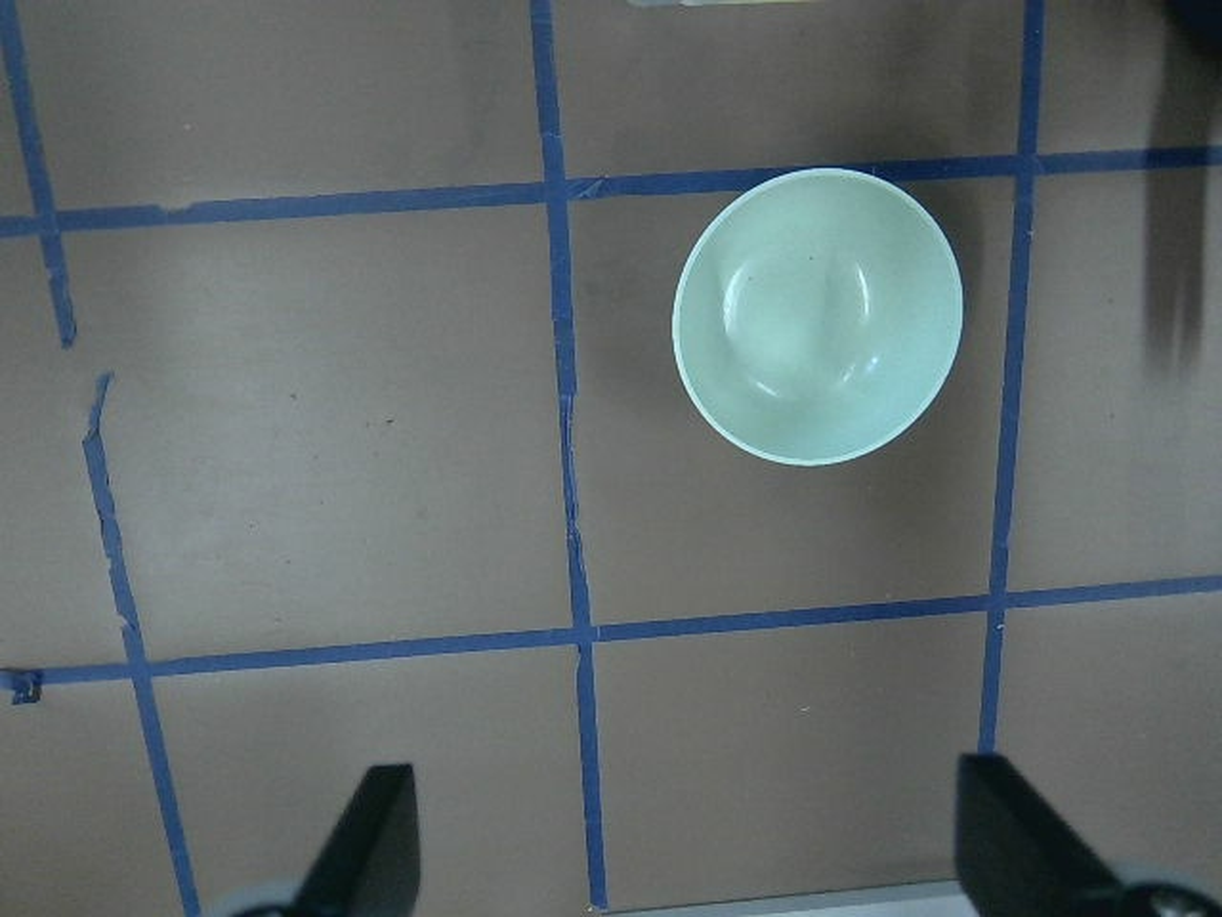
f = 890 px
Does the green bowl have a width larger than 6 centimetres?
Yes
